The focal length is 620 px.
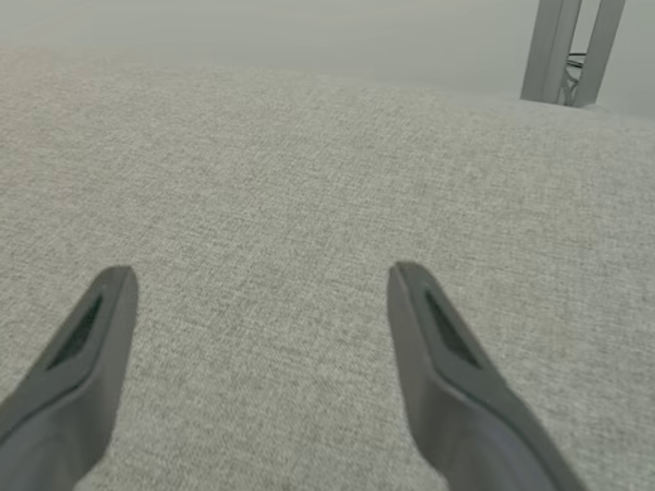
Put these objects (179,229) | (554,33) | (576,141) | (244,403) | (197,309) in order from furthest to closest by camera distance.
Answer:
(554,33) > (576,141) > (179,229) > (197,309) > (244,403)

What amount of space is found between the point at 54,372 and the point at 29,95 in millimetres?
281

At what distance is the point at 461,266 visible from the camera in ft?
0.649

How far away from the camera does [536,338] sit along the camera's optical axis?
0.173m

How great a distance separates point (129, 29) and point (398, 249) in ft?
2.050

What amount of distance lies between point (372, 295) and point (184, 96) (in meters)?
0.181

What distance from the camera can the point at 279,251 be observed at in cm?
20.1

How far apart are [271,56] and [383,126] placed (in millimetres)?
420

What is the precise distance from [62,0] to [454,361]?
77.8 cm

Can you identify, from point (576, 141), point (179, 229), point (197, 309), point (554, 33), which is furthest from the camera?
point (554, 33)

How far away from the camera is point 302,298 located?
183mm

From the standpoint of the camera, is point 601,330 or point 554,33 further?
point 554,33

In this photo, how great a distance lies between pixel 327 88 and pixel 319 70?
33.8 centimetres

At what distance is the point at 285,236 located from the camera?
8.14 inches

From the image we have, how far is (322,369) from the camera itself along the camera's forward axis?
16.1 cm

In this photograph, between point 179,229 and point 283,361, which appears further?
point 179,229

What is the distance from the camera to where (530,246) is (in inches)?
8.17

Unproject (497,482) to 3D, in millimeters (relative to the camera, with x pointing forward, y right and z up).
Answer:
(73, 19, -27)

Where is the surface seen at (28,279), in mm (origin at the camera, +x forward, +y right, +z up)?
(186, -94, -11)

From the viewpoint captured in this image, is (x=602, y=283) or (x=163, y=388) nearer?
(x=163, y=388)

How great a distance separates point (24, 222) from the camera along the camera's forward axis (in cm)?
21.0

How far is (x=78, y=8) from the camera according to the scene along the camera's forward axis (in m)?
0.713

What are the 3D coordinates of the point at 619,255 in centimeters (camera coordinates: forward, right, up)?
(20.7, 9.0, -0.3)
